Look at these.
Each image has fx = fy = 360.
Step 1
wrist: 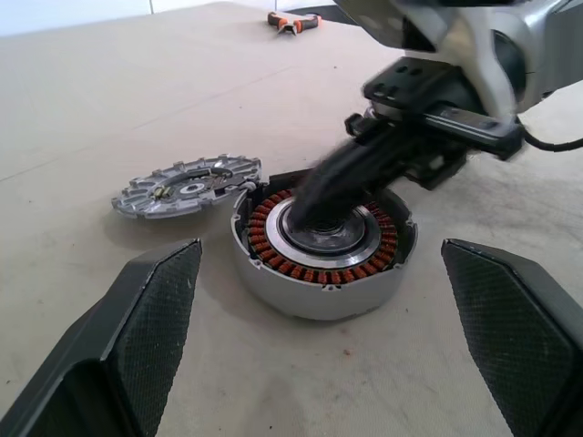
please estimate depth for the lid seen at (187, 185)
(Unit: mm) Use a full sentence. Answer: From the viewpoint of this photo, the lid seen at (187, 185) is 205 mm away.
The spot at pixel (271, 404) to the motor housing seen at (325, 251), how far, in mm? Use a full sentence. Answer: As the crow flies, the spot at pixel (271, 404) to the motor housing seen at (325, 251) is 66 mm.
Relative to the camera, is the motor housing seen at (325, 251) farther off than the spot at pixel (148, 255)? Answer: Yes
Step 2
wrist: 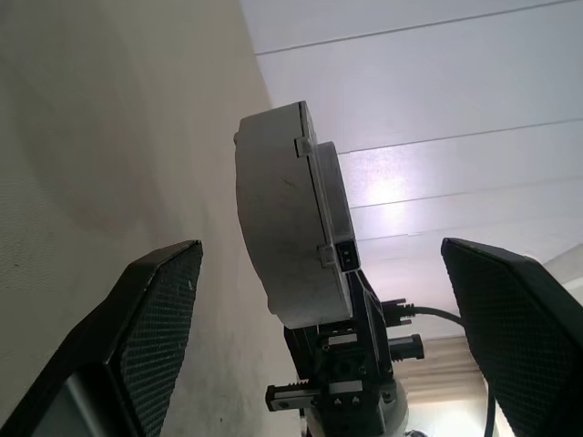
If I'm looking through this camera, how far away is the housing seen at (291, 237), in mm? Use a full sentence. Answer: By my estimate, the housing seen at (291, 237) is 106 mm from the camera.
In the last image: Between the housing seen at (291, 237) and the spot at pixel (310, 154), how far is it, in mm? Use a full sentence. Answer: The spot at pixel (310, 154) and the housing seen at (291, 237) sit about 25 mm from each other.
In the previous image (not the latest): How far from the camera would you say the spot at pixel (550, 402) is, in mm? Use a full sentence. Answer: Relative to the camera, the spot at pixel (550, 402) sits at a depth of 62 mm.
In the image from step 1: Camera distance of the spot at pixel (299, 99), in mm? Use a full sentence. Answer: Looking through the camera, the spot at pixel (299, 99) is about 354 mm away.
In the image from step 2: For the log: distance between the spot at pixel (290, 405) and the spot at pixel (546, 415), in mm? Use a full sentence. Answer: The spot at pixel (546, 415) lies at a distance from the spot at pixel (290, 405) of about 169 mm.
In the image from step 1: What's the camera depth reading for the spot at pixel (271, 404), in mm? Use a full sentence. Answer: Measured from the camera, the spot at pixel (271, 404) is 135 mm away.
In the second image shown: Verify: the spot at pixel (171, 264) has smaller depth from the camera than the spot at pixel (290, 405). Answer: Yes
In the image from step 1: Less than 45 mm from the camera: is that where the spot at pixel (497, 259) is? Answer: No
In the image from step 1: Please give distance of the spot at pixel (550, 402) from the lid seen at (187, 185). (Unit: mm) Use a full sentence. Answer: The 3D distance between the spot at pixel (550, 402) and the lid seen at (187, 185) comes to 185 mm.
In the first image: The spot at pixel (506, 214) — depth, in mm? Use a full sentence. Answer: The distance between the lens and the spot at pixel (506, 214) is 222 mm.
